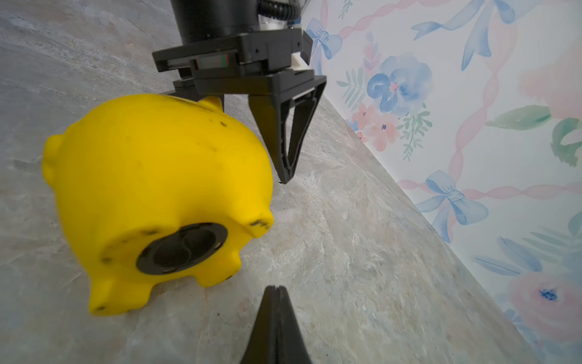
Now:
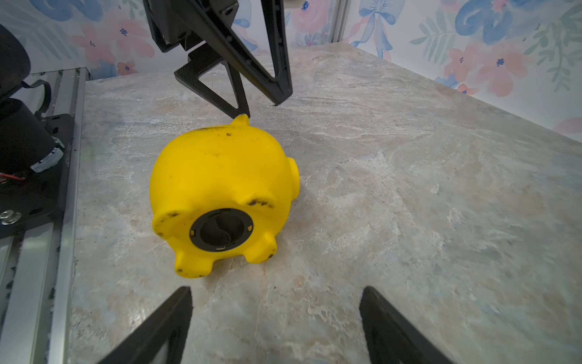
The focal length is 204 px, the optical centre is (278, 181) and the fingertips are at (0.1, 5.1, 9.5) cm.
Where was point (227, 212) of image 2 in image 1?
[205, 227]
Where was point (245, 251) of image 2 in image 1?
[199, 272]
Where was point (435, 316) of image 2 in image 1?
[345, 327]
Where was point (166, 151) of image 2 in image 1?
[119, 114]
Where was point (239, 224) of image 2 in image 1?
[205, 239]
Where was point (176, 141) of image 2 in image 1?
[139, 104]
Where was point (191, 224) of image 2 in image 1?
[153, 241]
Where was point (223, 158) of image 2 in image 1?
[222, 157]
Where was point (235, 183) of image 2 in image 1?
[239, 195]
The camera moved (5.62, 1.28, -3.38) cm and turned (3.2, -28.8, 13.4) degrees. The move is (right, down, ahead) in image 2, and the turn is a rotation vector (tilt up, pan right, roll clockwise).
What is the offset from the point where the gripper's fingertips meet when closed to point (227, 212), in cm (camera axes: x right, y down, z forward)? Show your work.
In image 1: (205, 227)
Lens distortion: small
Without the rotation = (205, 227) rotated by (-3.2, 28.8, -13.4) degrees = (323, 241)
Parallax in x = 323 − 227 = 96 px
Pixels from centre = 323 − 278 = 45 px
Depth = (focal length × move right − pixels from centre × move ahead) / parallax = (204 × 5.62 − 45 × (-3.38)) / 96 = (1146.48 − (-152.1)) / 96 = 1298.58 / 96 = 13.5 cm
Right of the camera ≈ -3.4 cm
Down from the camera ≈ 1.9 cm
Offset = (right, down, depth) − fingertips = (-3.4, 1.9, 13.5) − (0.1, 5.1, 9.5) = (-3.5, -3.2, 4.0) cm
Between the fingers? no
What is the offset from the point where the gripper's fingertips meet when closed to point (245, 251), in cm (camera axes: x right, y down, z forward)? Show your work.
In image 1: (199, 272)
Lens distortion: small
Without the rotation = (199, 272) rotated by (-3.2, 28.8, -13.4) degrees = (328, 286)
Parallax in x = 328 − 245 = 83 px
Pixels from centre = 328 − 278 = 50 px
Depth = (focal length × move right − pixels from centre × move ahead) / parallax = (204 × 5.62 − 50 × (-3.38)) / 83 = (1146.48 − (-169)) / 83 = 1315.48 / 83 = 15.8 cm
Right of the camera ≈ -2.6 cm
Down from the camera ≈ 5.1 cm
Offset = (right, down, depth) − fingertips = (-2.6, 5.1, 15.8) − (0.1, 5.1, 9.5) = (-2.7, 0.0, 6.3) cm
Between the fingers? no
